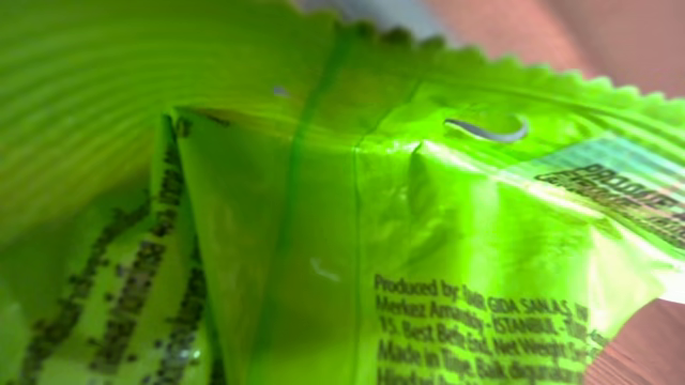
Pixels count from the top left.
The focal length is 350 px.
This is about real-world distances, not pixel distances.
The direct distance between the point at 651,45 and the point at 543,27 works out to 5.0 inches.
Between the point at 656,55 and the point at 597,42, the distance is 2.7 inches.
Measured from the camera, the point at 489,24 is 17.4 inches away.
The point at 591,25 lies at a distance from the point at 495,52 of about 5.8 inches.
